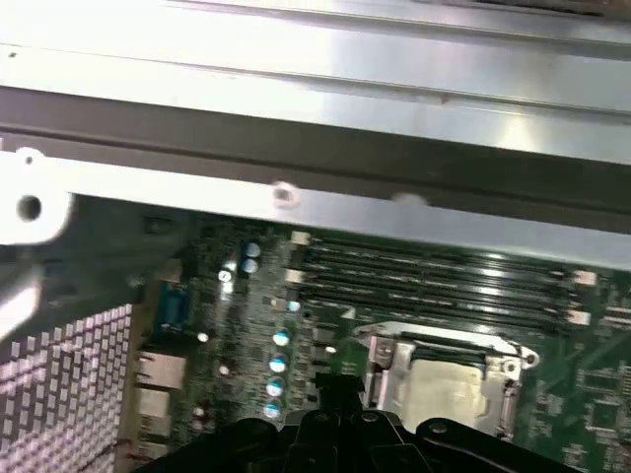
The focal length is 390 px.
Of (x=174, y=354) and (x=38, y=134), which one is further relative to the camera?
(x=174, y=354)

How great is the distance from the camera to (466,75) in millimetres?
239

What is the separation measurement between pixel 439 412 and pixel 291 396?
3.28 inches

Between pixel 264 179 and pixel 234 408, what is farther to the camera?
pixel 234 408

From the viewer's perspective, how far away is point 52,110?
0.07 meters

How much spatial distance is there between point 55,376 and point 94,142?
0.368 feet

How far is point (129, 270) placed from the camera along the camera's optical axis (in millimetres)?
147

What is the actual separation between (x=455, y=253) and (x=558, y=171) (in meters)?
0.15

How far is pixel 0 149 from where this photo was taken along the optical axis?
2.96 inches

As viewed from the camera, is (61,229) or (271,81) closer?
(61,229)

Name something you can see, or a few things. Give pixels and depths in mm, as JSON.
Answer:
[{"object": "cpu", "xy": [444, 389], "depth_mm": 214}]

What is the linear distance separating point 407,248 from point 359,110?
0.303 feet

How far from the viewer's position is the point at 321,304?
0.735 feet

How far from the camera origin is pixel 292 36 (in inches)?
9.46

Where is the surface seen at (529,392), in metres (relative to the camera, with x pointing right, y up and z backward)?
(0.122, -0.086, -0.219)

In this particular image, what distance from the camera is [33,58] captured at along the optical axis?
0.794 feet

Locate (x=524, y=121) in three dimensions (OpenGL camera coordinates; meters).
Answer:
(0.129, 0.074, -0.238)

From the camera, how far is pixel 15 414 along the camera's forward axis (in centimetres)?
12.7
